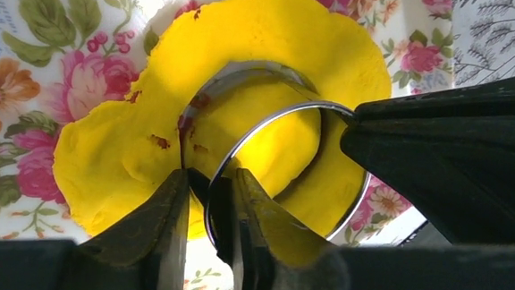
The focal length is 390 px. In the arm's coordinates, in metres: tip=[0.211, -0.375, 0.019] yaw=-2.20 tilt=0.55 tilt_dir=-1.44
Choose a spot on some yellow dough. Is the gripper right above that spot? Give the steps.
Yellow dough: pixel (268, 25)
Where the gripper would land: (213, 176)
Error right in the image ≈ 0.025 m
Error up in the image ≈ 0.054 m
Image right, in the arm's axes = (cos(yaw), sin(yaw)) = (cos(-2.20), sin(-2.20)) = (-0.589, -0.808)
Image up, in the arm's axes = (-sin(yaw), cos(yaw)) = (0.808, -0.589)
Move = error right × image right + error up × image up = 0.025 × (-0.589, -0.808) + 0.054 × (0.808, -0.589) = (0.029, -0.052) m
Target = tip + move = (0.211, -0.375) + (0.029, -0.052) = (0.240, -0.427) m
Distance to move = √(0.029² + (-0.052)²) = 0.060 m
Lined up (within 0.02 m)? 0.060 ≥ 0.02, so no
